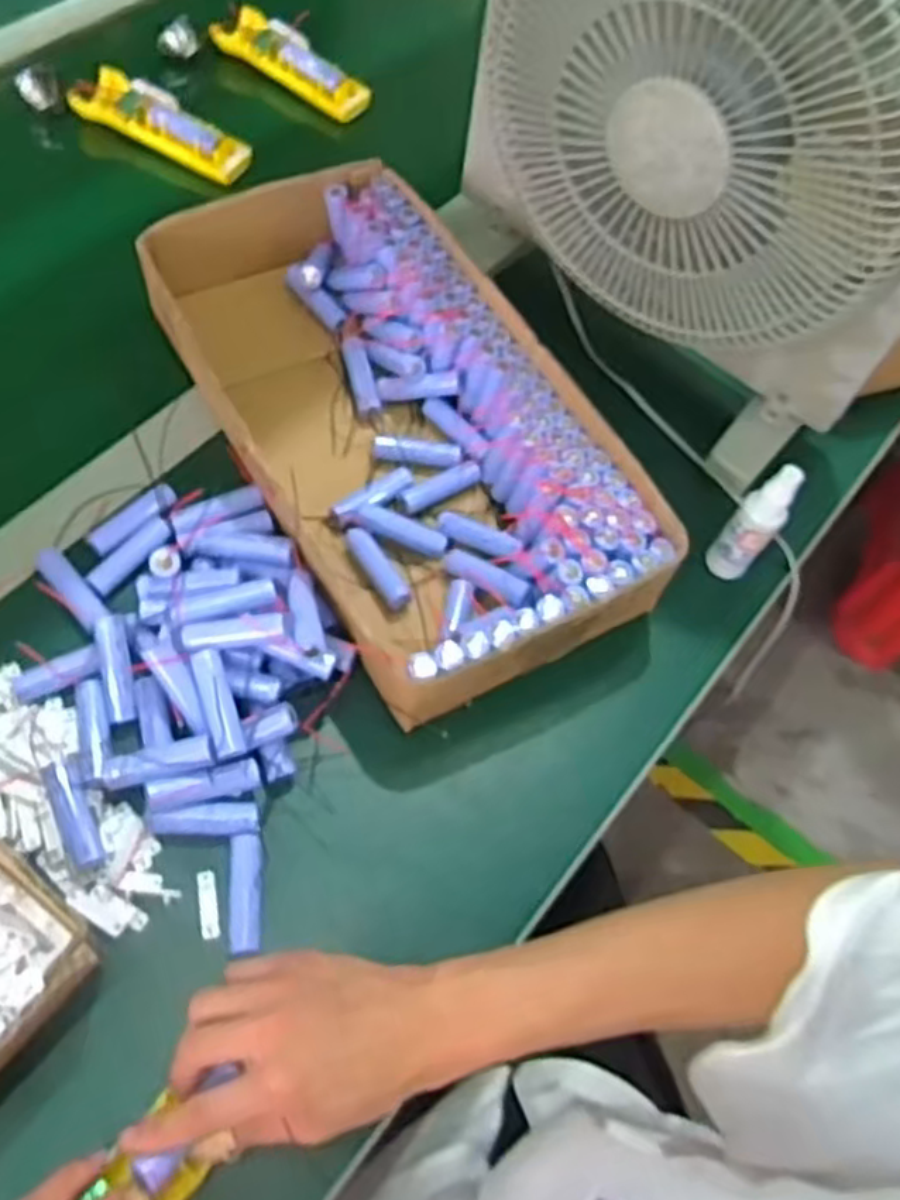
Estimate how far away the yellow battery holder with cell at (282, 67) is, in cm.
92.5
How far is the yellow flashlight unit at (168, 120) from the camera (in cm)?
86.1
